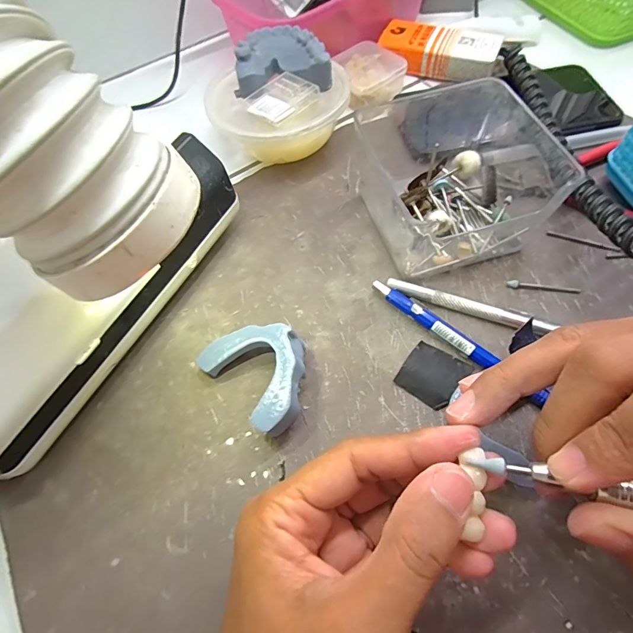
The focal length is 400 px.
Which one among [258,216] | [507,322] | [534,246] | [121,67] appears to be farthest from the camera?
[121,67]

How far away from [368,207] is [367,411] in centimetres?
14.5

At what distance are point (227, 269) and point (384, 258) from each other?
0.10 metres

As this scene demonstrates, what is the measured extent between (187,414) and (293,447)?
61mm

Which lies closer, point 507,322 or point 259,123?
point 507,322

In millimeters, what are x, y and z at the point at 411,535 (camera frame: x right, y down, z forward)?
(28, 64, 117)

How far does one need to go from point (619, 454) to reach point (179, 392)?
0.20 metres

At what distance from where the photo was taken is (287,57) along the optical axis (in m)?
0.29

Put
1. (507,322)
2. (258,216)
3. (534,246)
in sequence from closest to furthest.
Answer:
(507,322), (534,246), (258,216)

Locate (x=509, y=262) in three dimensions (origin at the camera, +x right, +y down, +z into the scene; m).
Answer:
(0.122, -0.034, 0.254)

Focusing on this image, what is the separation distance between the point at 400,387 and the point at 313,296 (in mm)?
77

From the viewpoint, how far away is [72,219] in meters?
0.12

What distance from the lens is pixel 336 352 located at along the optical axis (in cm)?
23.2

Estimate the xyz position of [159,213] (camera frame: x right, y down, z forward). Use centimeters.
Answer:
(-4.9, -3.2, 12.4)

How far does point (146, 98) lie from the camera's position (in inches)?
14.53

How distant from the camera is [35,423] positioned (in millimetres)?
187

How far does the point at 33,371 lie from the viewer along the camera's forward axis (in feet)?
0.59

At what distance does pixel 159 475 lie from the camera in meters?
0.20

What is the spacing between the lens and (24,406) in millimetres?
180

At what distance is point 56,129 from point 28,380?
0.12 metres

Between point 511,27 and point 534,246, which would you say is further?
point 511,27

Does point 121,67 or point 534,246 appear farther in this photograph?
point 121,67

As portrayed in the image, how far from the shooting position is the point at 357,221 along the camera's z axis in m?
0.28
